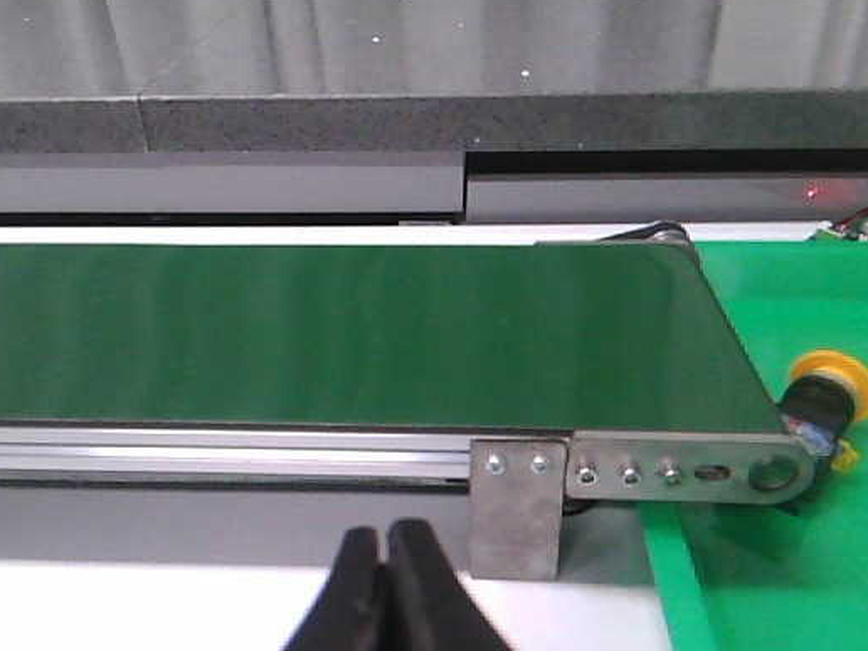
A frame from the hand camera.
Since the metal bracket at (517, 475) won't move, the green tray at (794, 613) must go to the left in the image to meet it.
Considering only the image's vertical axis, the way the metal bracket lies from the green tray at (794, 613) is up.
